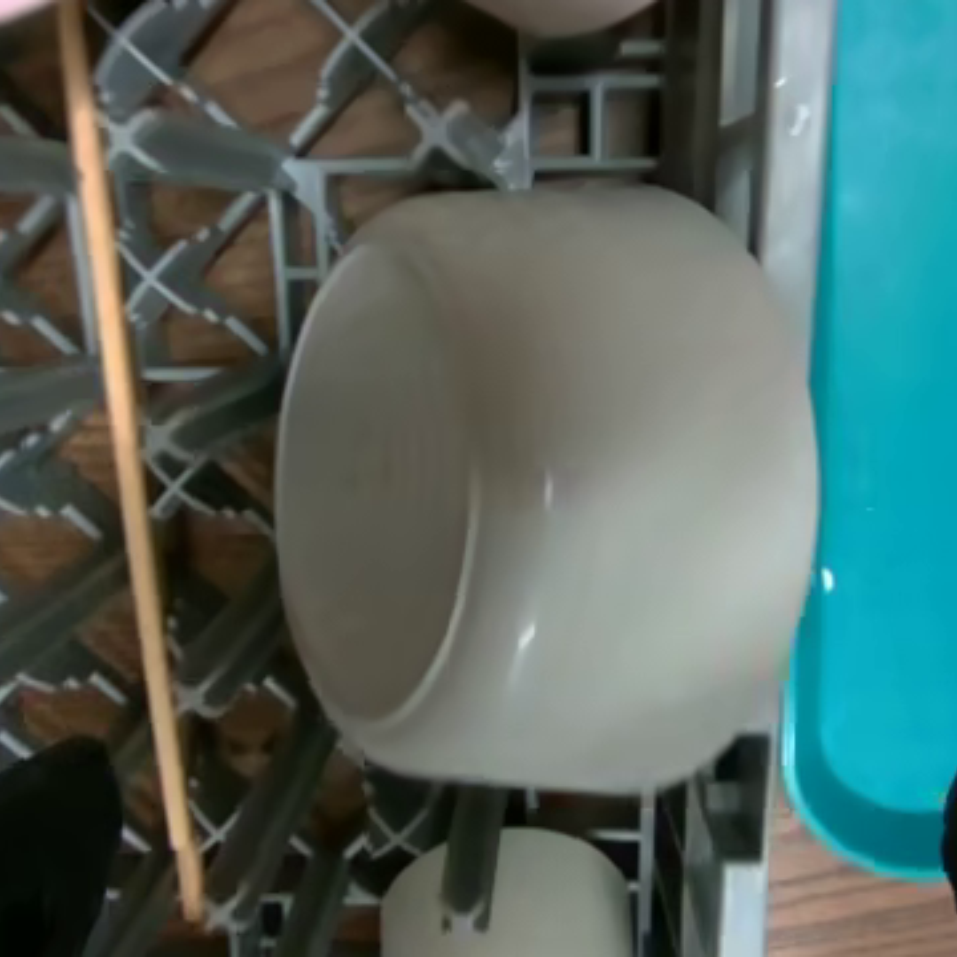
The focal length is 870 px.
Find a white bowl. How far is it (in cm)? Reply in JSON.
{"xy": [535, 519], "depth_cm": 11.6}
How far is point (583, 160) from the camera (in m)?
0.217
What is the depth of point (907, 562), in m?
0.255
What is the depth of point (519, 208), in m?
0.135
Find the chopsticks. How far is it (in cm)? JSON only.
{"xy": [128, 479], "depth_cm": 22.4}
